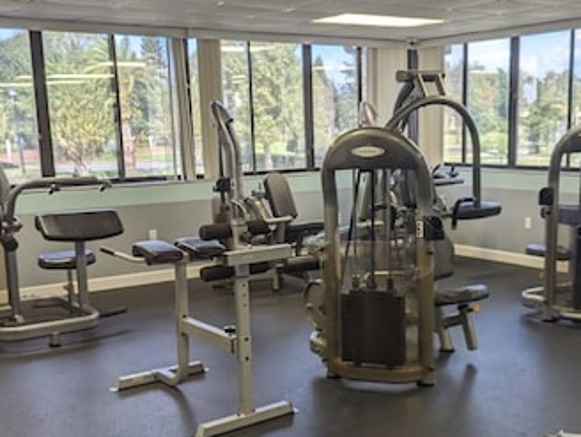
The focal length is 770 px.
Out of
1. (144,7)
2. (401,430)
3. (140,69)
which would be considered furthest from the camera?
(140,69)

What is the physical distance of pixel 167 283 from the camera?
756 centimetres

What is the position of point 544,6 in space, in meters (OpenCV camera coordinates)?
(2.08, -1.73, 6.31)

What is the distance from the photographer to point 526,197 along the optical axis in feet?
25.9

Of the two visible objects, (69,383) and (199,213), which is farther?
(199,213)

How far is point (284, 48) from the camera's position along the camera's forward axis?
8554 millimetres

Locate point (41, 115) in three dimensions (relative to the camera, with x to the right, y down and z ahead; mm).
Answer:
(-2189, -896, 7147)

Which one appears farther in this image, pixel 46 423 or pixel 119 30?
pixel 119 30

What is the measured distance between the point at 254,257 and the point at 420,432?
1.18m

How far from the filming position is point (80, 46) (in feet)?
24.1

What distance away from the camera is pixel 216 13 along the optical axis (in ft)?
21.9

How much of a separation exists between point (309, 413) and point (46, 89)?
14.6 feet

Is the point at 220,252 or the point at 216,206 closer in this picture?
the point at 220,252

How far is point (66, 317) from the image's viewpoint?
6191 millimetres

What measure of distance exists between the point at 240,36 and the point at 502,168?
10.0ft

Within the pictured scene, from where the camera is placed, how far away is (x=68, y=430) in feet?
12.8

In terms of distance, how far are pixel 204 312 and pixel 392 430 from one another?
9.38 feet

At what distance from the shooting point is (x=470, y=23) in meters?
7.44

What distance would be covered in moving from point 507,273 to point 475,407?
3.75 metres

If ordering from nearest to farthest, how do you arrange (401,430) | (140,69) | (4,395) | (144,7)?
(401,430), (4,395), (144,7), (140,69)

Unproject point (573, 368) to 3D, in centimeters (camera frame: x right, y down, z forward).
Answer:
(171, 91, 452)

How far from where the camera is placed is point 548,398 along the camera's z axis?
4036mm

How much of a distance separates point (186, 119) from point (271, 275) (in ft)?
5.75
